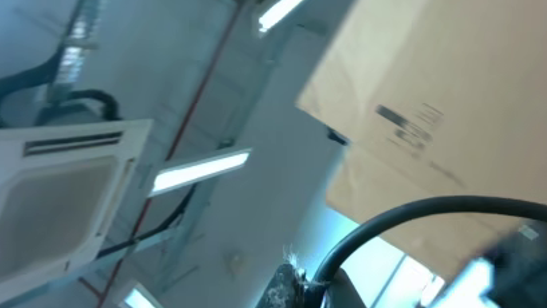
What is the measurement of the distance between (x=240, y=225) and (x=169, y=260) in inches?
27.11

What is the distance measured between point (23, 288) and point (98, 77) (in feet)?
3.904

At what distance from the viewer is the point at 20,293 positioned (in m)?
2.300

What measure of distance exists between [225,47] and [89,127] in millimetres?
1499

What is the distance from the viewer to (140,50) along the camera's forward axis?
2.867 m

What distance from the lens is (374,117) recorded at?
1.056 meters

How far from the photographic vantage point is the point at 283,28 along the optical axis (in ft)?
11.176

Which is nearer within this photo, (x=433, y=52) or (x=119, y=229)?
(x=433, y=52)

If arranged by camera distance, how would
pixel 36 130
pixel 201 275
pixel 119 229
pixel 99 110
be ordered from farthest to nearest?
pixel 201 275 → pixel 119 229 → pixel 99 110 → pixel 36 130

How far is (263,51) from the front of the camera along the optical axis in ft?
11.272

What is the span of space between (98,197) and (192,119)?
124.9cm

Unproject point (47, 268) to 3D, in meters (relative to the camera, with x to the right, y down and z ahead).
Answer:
(-1.146, 0.583, 2.398)

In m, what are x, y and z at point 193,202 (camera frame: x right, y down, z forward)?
(-0.656, 0.406, 3.791)

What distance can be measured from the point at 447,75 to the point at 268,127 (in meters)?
2.639

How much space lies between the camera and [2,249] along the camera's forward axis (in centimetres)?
212.0

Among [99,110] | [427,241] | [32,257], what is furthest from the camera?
[99,110]

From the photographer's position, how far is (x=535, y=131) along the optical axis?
0.869 metres

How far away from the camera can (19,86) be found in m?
2.252

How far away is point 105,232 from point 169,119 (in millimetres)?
1011

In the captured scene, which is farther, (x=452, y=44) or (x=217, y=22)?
(x=217, y=22)

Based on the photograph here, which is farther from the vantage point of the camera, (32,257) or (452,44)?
(32,257)

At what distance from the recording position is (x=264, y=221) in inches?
142.66

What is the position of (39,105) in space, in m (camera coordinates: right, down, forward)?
(-1.205, -0.259, 2.385)
